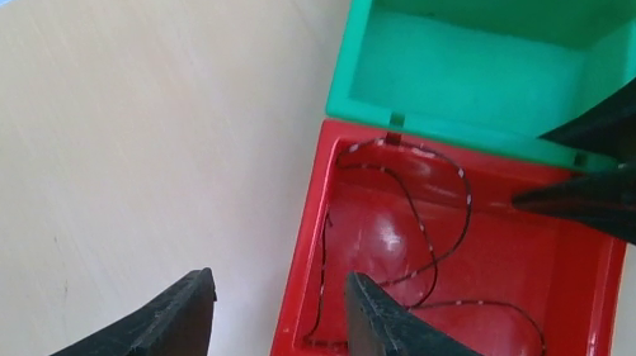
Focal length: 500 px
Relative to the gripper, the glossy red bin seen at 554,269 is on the right.
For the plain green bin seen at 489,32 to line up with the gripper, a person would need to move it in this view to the left.
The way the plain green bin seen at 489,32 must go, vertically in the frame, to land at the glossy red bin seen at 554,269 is down.
